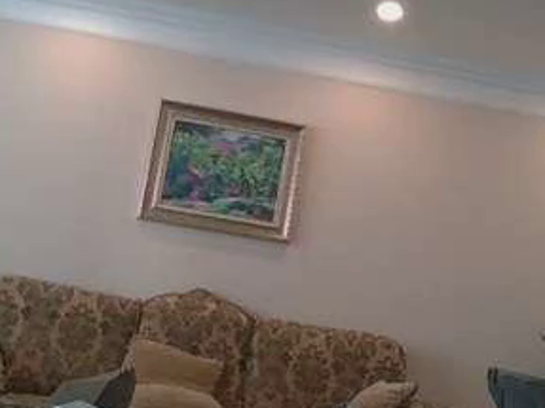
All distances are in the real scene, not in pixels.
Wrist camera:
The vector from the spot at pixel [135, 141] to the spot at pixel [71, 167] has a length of 1.2 feet.
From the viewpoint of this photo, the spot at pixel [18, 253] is 12.3 feet away.
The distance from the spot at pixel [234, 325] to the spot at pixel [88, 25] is 5.9 feet.
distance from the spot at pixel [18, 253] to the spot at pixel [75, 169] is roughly 1.7 feet
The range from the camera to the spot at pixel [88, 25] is 13.2 feet.
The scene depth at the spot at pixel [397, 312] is 12.9 feet.
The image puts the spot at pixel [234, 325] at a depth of 11.7 feet.
